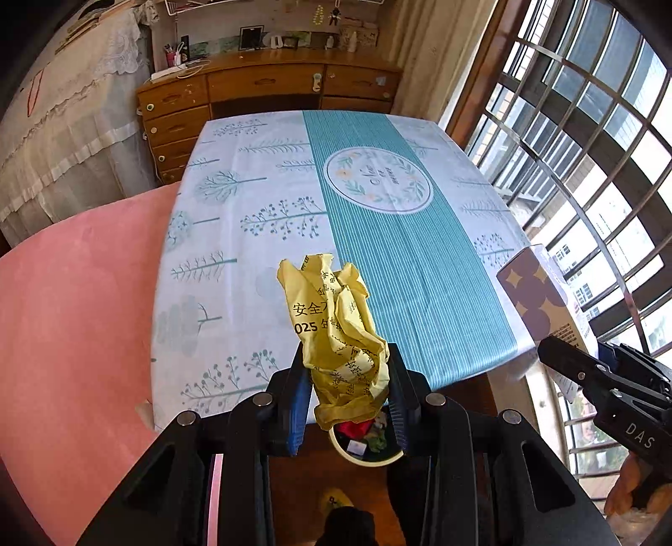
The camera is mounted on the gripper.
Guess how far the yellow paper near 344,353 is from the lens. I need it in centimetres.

approx. 9.7 centimetres

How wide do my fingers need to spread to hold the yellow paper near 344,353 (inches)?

approx. 1.2 inches

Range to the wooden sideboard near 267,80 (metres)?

approx. 0.799 metres

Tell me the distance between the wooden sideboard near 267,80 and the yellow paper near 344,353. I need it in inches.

approx. 47.0 inches

